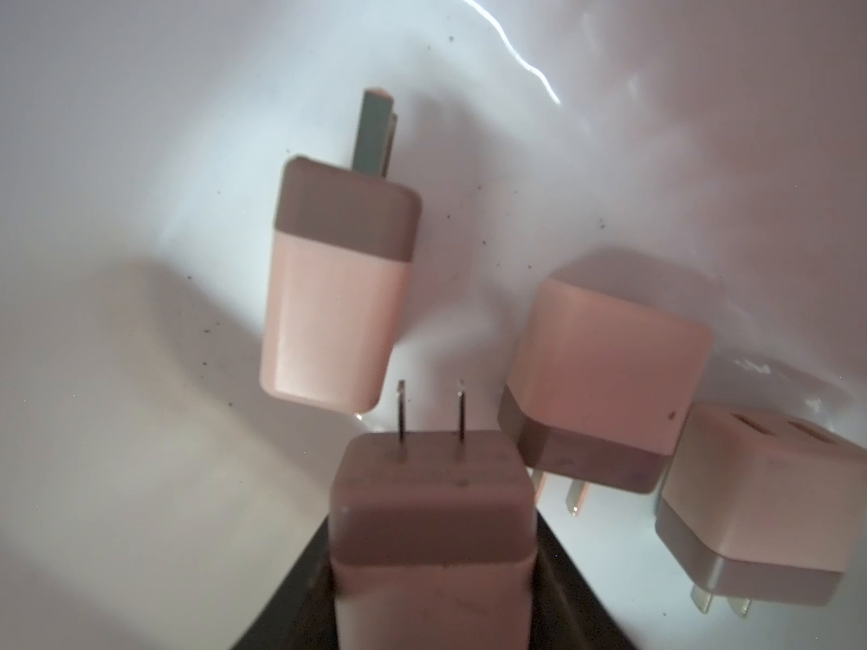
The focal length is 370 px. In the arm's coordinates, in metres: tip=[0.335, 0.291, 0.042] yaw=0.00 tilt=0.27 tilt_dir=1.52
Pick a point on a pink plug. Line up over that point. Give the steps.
Pink plug: pixel (427, 507)
Spot straight below the gripper: (436, 527)
Gap right in the picture: about -0.003 m
Gap up in the picture: about 0.022 m
Picture right, in the arm's axes = (cos(yaw), sin(yaw)) = (cos(0.00), sin(0.00)) = (1.000, 0.000)
Picture up, in the arm's axes = (-sin(yaw), cos(yaw)) = (0.000, 1.000)
Move = gap right * picture right + gap up * picture up = -0.003 * (1.000, 0.000) + 0.022 * (0.000, 1.000) = (-0.003, 0.022) m
New position = tip + move = (0.335, 0.291) + (-0.003, 0.022) = (0.332, 0.313) m
Length of the move = sqrt((-0.003)^2 + 0.022^2) = 0.022 m
Already lined up (within 0.02 m)? 0.022 >= 0.02, so no
